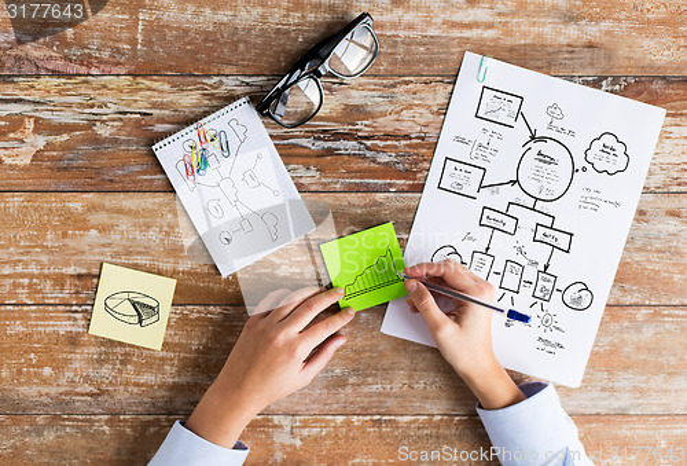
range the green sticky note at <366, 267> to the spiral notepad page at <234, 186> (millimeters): 157
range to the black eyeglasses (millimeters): 625
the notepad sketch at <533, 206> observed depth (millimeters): 651
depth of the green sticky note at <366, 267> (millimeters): 654
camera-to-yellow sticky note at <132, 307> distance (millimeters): 652
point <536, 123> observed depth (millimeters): 647
